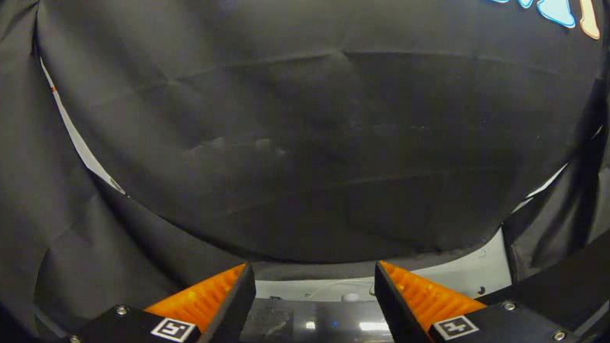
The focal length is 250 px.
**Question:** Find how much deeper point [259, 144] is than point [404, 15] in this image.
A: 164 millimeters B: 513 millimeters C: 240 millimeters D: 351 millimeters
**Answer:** A

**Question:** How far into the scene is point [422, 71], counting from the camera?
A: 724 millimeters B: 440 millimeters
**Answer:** B

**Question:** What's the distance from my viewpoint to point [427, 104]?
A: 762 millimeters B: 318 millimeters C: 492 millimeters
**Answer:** C

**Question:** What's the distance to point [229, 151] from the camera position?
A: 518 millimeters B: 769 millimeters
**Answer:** A

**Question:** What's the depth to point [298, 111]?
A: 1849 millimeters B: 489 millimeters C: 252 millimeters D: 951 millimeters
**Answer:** B

